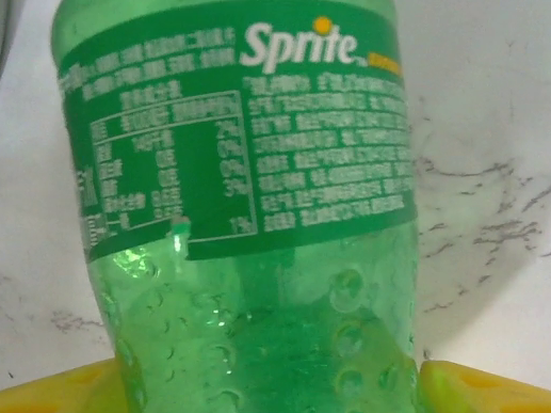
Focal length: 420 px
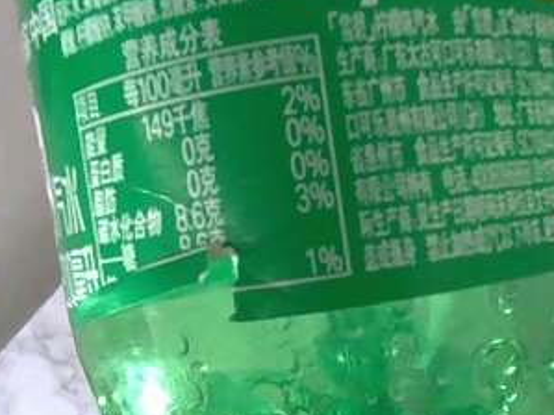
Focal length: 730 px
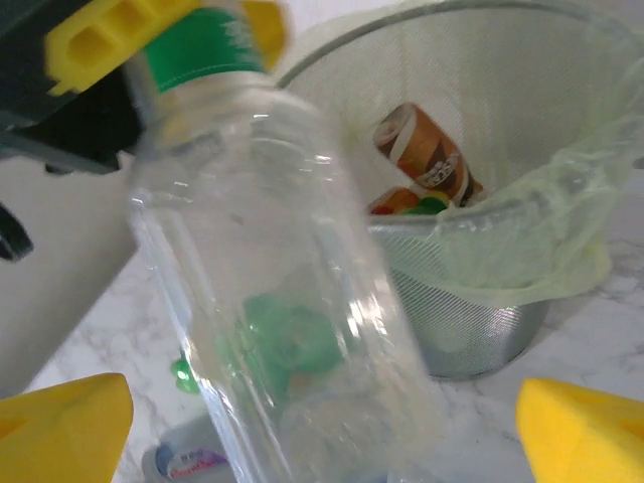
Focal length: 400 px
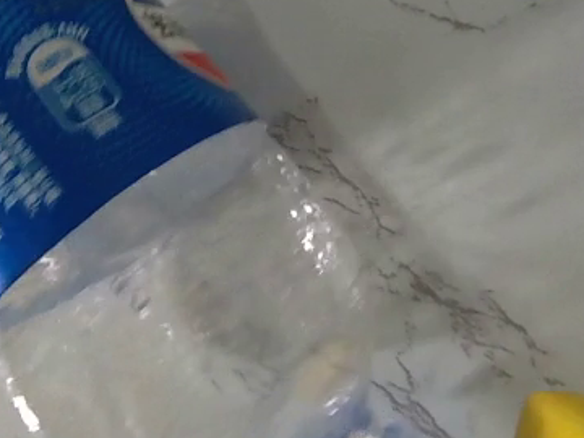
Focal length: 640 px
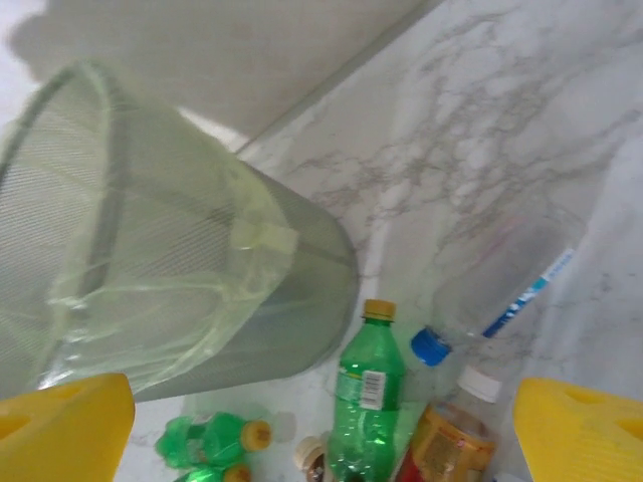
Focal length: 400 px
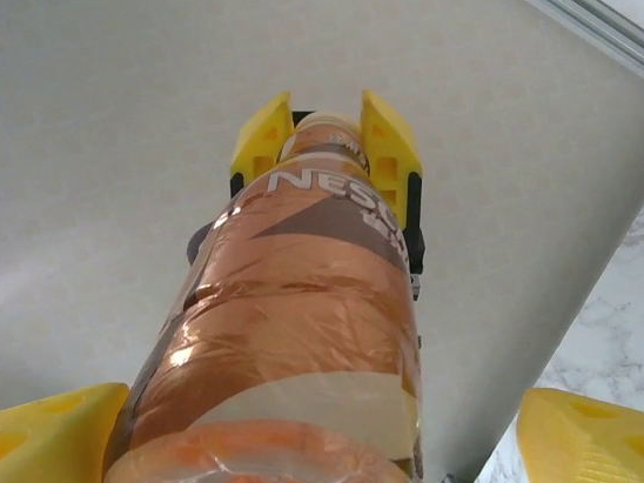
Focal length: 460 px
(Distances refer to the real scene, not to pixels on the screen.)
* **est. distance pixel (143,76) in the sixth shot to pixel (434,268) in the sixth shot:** 51.2 cm
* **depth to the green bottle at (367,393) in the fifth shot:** 33.5 cm
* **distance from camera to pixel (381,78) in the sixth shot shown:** 67.8 cm
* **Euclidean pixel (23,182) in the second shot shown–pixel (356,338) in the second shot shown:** 70.2 cm
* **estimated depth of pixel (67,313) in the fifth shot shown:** 18.7 cm
